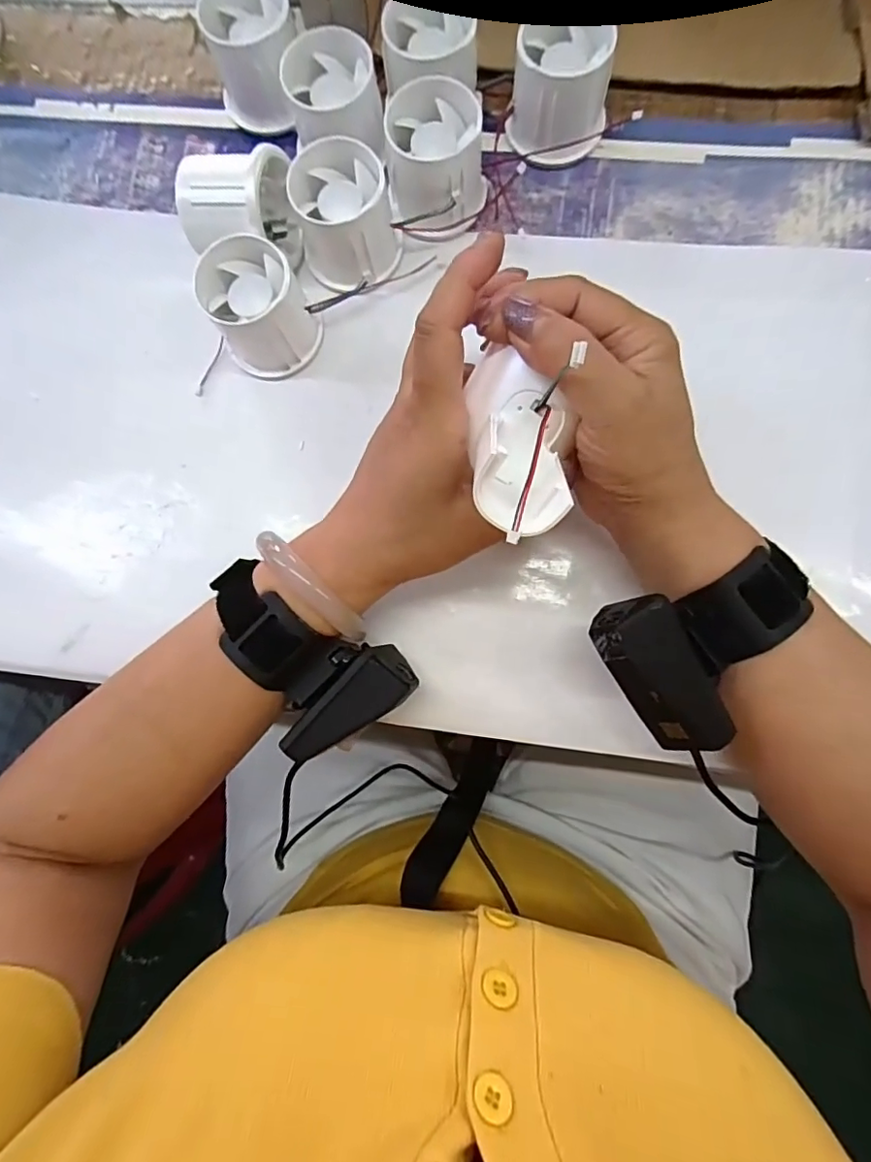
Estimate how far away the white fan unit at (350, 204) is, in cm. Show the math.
Endpoints: (329, 136), (370, 282)
Physical size ≈ 8.5 cm
Size in the image = √((370 - 329)² + (282 - 136)²) = 152 px
Focal length ≈ 550 px
Depth = focal length · physical size / size in the image = 550 · 8.5 / 152 = 30.8 cm
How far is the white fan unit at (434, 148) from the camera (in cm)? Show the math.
Endpoints: (430, 75), (441, 239)
Physical size ≈ 9.2 cm
Size in the image = √((441 - 430)² + (239 - 75)²) = 164 px
Depth = focal length · physical size / size in the image = 550 · 9.2 / 164 = 30.9 cm
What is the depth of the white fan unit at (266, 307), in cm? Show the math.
Endpoints: (219, 239), (298, 372)
Physical size ≈ 8.6 cm
Size in the image = √((298 - 219)² + (372 - 239)²) = 155 px
Depth = focal length · physical size / size in the image = 550 · 8.6 / 155 = 30.5 cm
